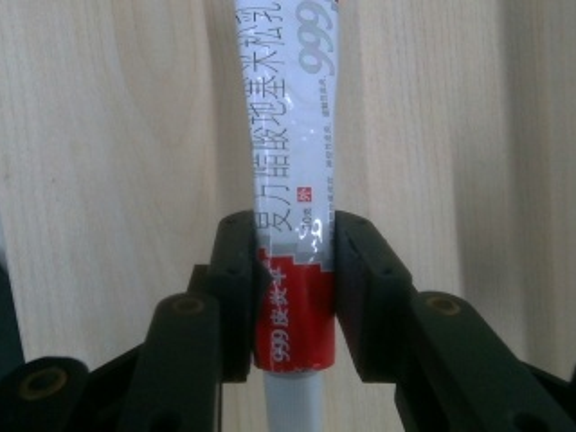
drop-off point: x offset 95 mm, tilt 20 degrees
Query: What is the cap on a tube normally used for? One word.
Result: Sealing
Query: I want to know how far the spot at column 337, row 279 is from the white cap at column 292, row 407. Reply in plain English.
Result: Around 3.1 cm, point to point.
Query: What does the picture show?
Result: A black gripper holds a red and white tube with Chinese writing and the number 999 above a light wood-grain surface.
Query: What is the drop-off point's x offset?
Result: The x offset is 95 mm.
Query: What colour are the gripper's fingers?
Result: Black
